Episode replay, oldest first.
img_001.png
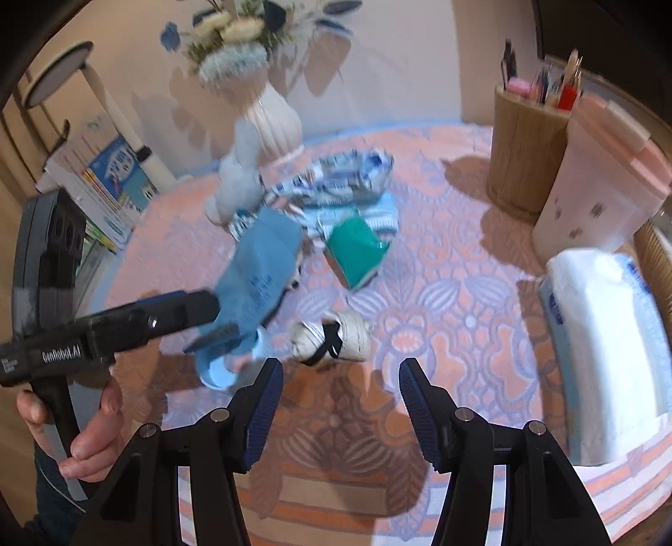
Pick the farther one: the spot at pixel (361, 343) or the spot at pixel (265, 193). The spot at pixel (265, 193) is further away.
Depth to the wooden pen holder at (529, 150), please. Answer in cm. That's 14.0cm.
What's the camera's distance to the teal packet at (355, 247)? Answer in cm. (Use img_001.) Close to 18.9cm.
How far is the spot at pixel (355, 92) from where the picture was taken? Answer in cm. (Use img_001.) It's about 32.7cm away.
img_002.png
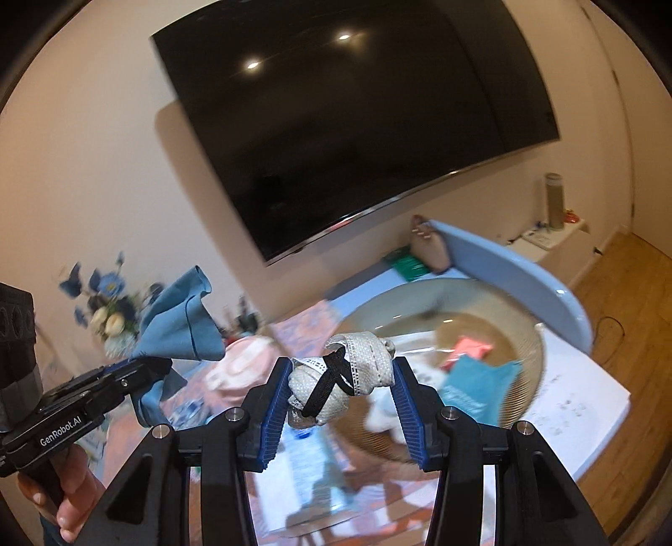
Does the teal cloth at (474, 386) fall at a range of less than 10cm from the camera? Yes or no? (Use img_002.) no
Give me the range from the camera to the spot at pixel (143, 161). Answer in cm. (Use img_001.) Somewhere near 36.9cm.
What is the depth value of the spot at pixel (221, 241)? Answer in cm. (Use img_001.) Approximately 29.0cm.
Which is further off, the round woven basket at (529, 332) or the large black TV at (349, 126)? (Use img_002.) The large black TV lies farther out.
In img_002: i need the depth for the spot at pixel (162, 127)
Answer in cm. It's 34.5cm away.
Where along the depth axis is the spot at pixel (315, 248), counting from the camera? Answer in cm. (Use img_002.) I'd say 56.8cm.
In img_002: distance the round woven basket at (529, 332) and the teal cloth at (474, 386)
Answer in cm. Best guess: 9.7cm.
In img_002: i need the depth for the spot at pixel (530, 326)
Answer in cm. It's 24.7cm away.
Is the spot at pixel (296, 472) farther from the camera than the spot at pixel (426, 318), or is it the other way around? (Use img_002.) I'd go with the spot at pixel (426, 318).
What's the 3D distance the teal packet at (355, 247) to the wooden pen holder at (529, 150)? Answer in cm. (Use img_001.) They're about 16.9cm apart.
